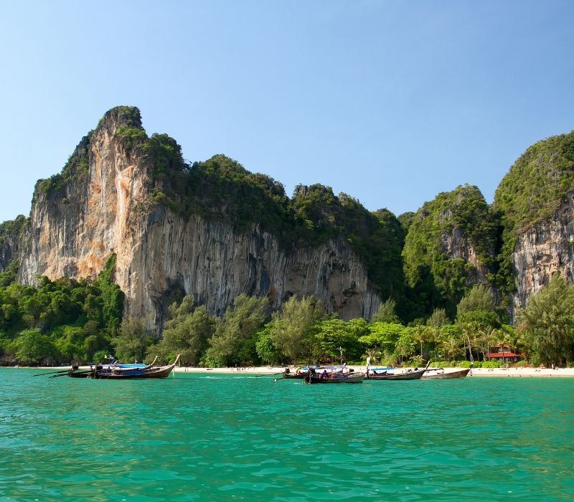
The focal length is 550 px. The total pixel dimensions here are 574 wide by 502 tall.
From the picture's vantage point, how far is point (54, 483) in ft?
35.7

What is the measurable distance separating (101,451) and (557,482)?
34.9 feet

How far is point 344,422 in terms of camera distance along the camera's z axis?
19672 mm

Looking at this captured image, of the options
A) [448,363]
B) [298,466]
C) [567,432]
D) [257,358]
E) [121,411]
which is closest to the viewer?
[298,466]

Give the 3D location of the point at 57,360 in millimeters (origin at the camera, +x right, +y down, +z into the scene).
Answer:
(-32559, 15541, 78125)

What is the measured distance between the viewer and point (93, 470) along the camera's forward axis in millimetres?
12016

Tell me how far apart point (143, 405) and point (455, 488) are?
1803 centimetres

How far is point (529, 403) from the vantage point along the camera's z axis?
25.0 meters

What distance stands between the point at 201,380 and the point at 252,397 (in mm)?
18384

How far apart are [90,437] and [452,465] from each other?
10421mm

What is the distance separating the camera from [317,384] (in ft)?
136

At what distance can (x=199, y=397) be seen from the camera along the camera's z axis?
29484 millimetres

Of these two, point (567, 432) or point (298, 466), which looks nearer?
point (298, 466)

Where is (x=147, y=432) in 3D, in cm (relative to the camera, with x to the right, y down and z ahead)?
(-436, 569, 1720)

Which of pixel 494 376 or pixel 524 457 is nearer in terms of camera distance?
pixel 524 457

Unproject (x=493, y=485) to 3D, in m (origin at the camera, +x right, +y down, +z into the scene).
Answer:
(3.96, 4.51, 10.56)

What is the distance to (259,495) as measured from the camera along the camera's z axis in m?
9.94

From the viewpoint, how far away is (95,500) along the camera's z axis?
31.9 feet

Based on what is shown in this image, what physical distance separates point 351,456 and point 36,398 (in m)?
22.5

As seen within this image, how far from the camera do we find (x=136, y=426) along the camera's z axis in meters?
18.6

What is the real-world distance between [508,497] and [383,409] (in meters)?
13.9

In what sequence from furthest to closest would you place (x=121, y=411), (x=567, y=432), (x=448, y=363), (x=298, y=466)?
1. (x=448, y=363)
2. (x=121, y=411)
3. (x=567, y=432)
4. (x=298, y=466)

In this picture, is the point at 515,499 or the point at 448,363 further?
the point at 448,363
